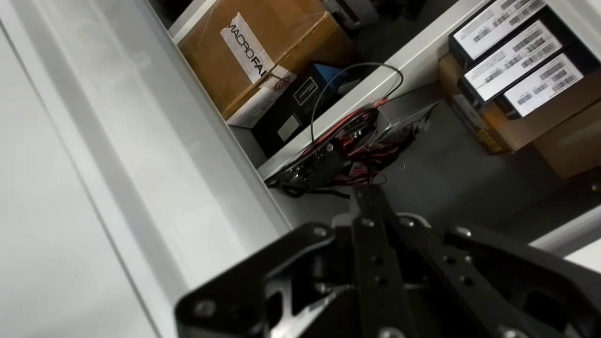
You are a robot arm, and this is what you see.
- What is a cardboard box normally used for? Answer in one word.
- Storage
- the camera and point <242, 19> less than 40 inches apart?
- Yes
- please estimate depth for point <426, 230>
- Maybe 5 inches.
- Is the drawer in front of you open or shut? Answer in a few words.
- It's open.
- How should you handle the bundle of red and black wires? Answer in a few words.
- Lift gently, avoiding snags.
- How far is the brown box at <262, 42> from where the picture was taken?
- About 21 inches from the camera.
